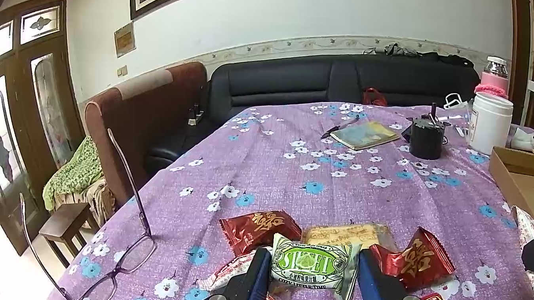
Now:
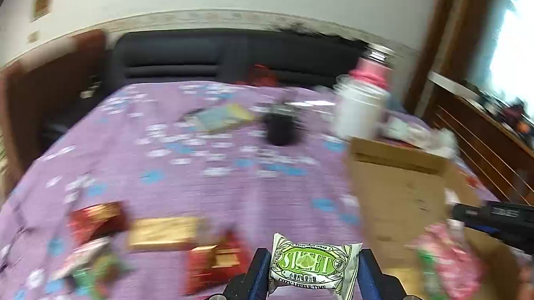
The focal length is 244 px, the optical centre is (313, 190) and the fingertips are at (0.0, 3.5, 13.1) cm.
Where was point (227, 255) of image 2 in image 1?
[421, 258]
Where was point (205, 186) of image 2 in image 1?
[372, 196]
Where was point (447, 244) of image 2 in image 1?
out of view
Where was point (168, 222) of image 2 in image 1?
[349, 230]
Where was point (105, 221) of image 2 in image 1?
[268, 229]
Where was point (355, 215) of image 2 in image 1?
[513, 220]
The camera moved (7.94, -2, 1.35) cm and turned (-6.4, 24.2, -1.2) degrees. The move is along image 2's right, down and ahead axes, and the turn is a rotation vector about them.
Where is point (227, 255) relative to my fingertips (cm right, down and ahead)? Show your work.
Same point in image 1: (421, 258)
Lens distortion: too large to triangulate
Depth by eye ≈ 18.7 cm
Right of the camera ≈ -7.0 cm
Down from the camera ≈ 5.3 cm
From the fingertips = (right, down, depth) - fingertips = (-7.0, 5.3, 18.7) - (0.0, 3.5, 13.1) = (-7.0, 1.8, 5.6) cm
Between the fingers? no
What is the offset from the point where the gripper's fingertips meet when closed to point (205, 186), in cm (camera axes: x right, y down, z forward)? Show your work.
Same point in image 1: (372, 196)
Lens distortion: too large to triangulate
Depth by eye ≈ 27.5 cm
Right of the camera ≈ -13.1 cm
Down from the camera ≈ -0.5 cm
From the fingertips = (right, down, depth) - fingertips = (-13.1, -0.5, 27.5) - (0.0, 3.5, 13.1) = (-13.1, -4.0, 14.4) cm
Between the fingers? no
